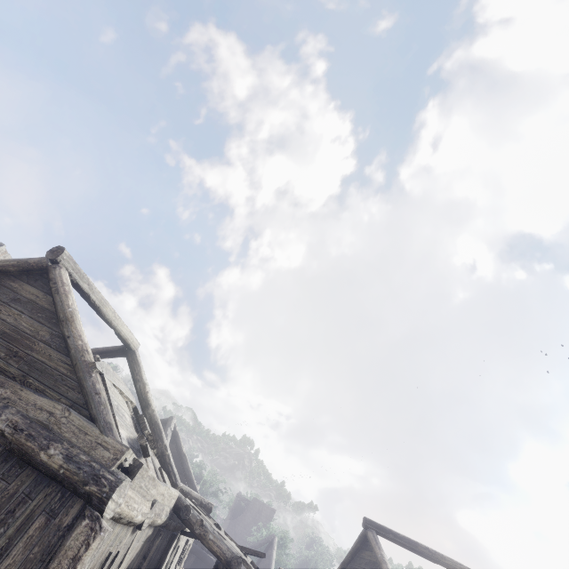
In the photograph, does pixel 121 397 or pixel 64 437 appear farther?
pixel 121 397

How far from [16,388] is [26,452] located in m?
1.35

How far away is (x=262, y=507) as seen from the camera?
4519 centimetres

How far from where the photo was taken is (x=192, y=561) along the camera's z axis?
21.6 m

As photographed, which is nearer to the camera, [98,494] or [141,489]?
[98,494]

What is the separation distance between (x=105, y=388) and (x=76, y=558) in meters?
2.59

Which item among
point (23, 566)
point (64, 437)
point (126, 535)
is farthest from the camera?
point (126, 535)

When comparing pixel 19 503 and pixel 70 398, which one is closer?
pixel 19 503

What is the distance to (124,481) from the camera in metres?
4.62

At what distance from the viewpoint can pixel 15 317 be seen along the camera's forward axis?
6.29 m

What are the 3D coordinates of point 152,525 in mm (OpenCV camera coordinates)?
(-3277, 5992, 7062)

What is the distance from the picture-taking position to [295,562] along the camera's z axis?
162ft

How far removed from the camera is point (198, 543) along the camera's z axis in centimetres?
2228

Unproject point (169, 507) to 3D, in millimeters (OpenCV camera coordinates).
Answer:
(-3182, 6155, 7863)

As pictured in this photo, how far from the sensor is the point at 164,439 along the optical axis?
30.0 feet

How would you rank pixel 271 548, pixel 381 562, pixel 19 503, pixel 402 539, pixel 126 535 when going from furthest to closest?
1. pixel 271 548
2. pixel 402 539
3. pixel 381 562
4. pixel 126 535
5. pixel 19 503

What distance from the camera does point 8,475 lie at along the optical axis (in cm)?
445

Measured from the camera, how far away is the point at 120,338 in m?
10.1

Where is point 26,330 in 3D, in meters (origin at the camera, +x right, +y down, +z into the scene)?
(-5.57, 0.99, 6.14)

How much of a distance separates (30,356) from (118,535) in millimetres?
3898

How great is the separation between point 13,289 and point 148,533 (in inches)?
269

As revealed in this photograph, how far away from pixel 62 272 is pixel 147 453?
4735 millimetres

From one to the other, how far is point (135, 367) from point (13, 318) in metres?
4.74
